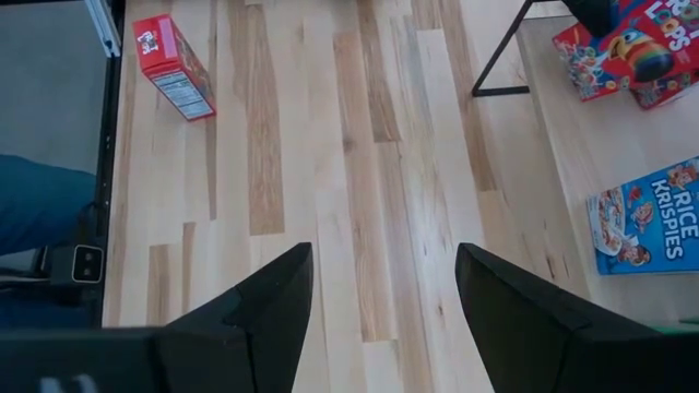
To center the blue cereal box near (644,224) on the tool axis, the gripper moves 210 millimetres to the right and 56 millimetres down.
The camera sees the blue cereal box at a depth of 265 millimetres.
